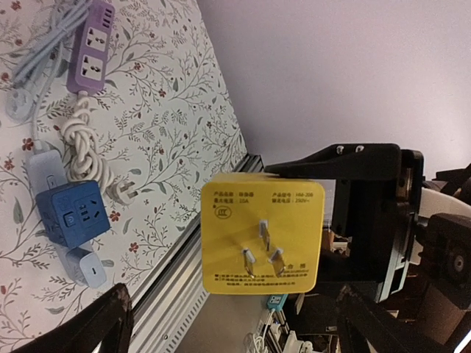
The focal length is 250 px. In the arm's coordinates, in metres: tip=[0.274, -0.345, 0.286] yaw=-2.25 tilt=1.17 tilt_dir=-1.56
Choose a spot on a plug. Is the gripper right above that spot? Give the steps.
Plug: pixel (121, 191)
Where the gripper would land: (29, 237)
Gap right in the picture: about 0.115 m
Gap up in the picture: about 0.070 m
Picture right, in the arm's axes = (cos(yaw), sin(yaw)) = (cos(-2.25), sin(-2.25)) = (-0.628, -0.778)
Picture up, in the arm's axes = (-sin(yaw), cos(yaw)) = (0.778, -0.628)
Move = gap right * picture right + gap up * picture up = 0.115 * (-0.628, -0.778) + 0.070 * (0.778, -0.628) = (-0.018, -0.133) m
New position = tip + move = (0.274, -0.345) + (-0.018, -0.133) = (0.256, -0.478) m
Length of the move = sqrt((-0.018)^2 + (-0.133)^2) = 0.134 m
Lined up (within 0.02 m)? 0.134 >= 0.02, so no
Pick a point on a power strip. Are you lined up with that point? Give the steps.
Power strip: pixel (87, 69)
Where the gripper would land: (29, 237)
Gap right in the picture: about 0.035 m
Gap up in the picture: about 0.229 m
Picture right, in the arm's axes = (cos(yaw), sin(yaw)) = (cos(-2.25), sin(-2.25)) = (-0.628, -0.778)
Picture up, in the arm's axes = (-sin(yaw), cos(yaw)) = (0.778, -0.628)
Move = gap right * picture right + gap up * picture up = 0.035 * (-0.628, -0.778) + 0.229 * (0.778, -0.628) = (0.156, -0.171) m
New position = tip + move = (0.274, -0.345) + (0.156, -0.171) = (0.430, -0.516) m
Length of the move = sqrt(0.156^2 + (-0.171)^2) = 0.231 m
Lined up (within 0.02 m)? 0.231 >= 0.02, so no
